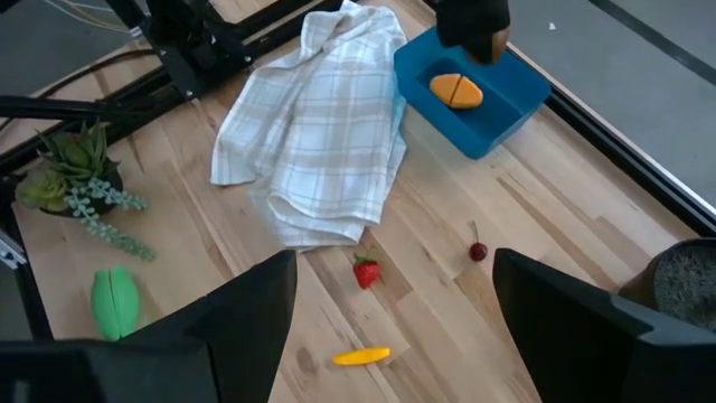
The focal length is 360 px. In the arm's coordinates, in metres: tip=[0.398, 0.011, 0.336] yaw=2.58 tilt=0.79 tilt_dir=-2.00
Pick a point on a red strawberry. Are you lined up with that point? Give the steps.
Red strawberry: at (366, 272)
Where the gripper would land, going straight down: (410, 337)
Offset right in the picture ~ -0.049 m
Offset up in the picture ~ 0.070 m
Picture right, in the arm's axes = (cos(yaw), sin(yaw)) = (cos(2.58), sin(2.58)) = (-0.846, 0.533)
Picture up, in the arm's axes = (-sin(yaw), cos(yaw)) = (-0.533, -0.846)
Move = offset right * picture right + offset up * picture up = -0.049 * (-0.846, 0.533) + 0.070 * (-0.533, -0.846) = (0.004, -0.085) m
Target = tip + move = (0.398, 0.011) + (0.004, -0.085) = (0.402, -0.074) m
Distance to move = sqrt(0.004**2 + (-0.085)**2) = 0.085 m
Lined up (within 0.02 m)? 0.085 >= 0.02, so no
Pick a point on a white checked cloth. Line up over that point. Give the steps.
White checked cloth: at (319, 128)
Where the gripper would land, going straight down: (410, 337)
Offset right in the picture ~ -0.117 m
Offset up in the picture ~ 0.277 m
Picture right, in the arm's axes = (cos(yaw), sin(yaw)) = (cos(2.58), sin(2.58)) = (-0.846, 0.533)
Picture up, in the arm's axes = (-sin(yaw), cos(yaw)) = (-0.533, -0.846)
Move = offset right * picture right + offset up * picture up = -0.117 * (-0.846, 0.533) + 0.277 * (-0.533, -0.846) = (-0.049, -0.297) m
Target = tip + move = (0.398, 0.011) + (-0.049, -0.297) = (0.349, -0.286) m
Distance to move = sqrt((-0.049)**2 + (-0.297)**2) = 0.301 m
Already lined up (within 0.02 m)? 0.301 >= 0.02, so no
